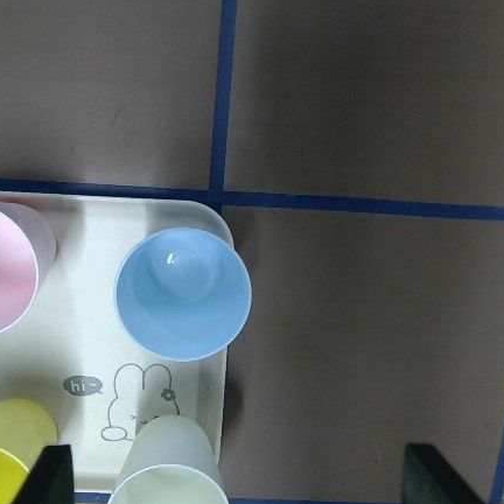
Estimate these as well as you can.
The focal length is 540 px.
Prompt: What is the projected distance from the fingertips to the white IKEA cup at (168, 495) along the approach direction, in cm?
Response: 22.6cm

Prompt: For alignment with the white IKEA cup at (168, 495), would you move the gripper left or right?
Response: left

